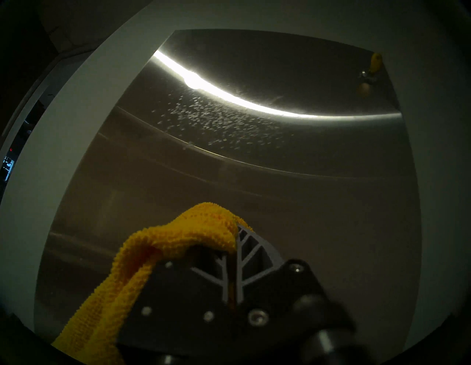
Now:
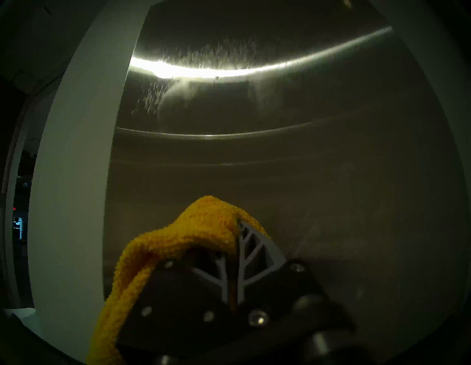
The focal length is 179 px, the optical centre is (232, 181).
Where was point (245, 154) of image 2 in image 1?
hidden
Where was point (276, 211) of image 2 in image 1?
hidden
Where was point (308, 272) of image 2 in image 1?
on the gripper
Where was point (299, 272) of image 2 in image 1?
on the gripper
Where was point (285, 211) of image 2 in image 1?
hidden
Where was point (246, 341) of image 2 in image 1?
on the gripper
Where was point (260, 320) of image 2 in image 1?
on the gripper
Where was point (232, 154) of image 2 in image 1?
hidden
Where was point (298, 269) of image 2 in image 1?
on the gripper
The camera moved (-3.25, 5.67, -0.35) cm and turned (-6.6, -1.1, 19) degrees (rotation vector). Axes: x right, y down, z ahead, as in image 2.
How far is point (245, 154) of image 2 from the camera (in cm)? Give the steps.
Same point in image 1: hidden, so can't triangulate
Estimated depth ≈ 12.9 cm
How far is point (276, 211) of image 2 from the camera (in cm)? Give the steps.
Same point in image 1: hidden, so can't triangulate
Estimated depth ≈ 11.6 cm
